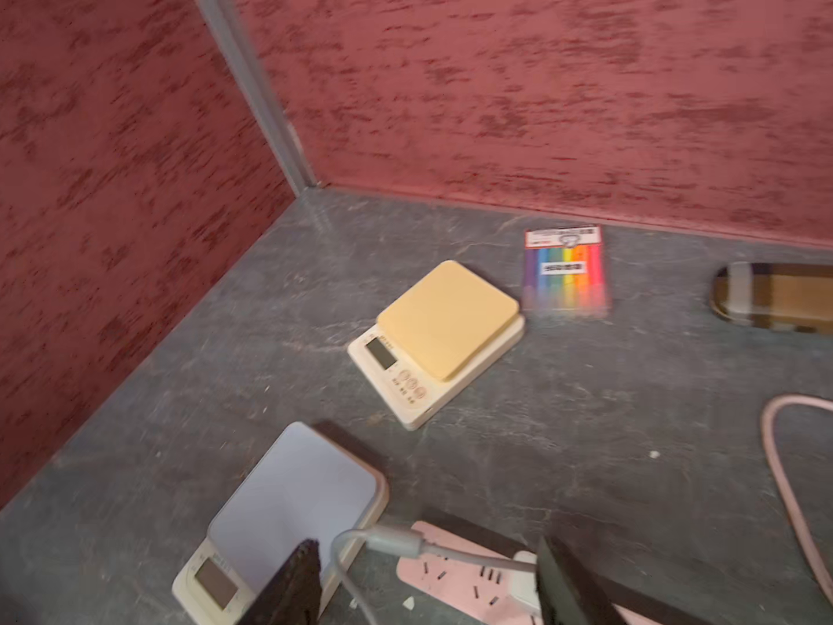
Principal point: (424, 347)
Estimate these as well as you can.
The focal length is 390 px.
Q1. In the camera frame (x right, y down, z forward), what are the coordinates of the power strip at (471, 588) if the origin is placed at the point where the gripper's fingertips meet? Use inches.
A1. [1.4, 4.8, 7.8]

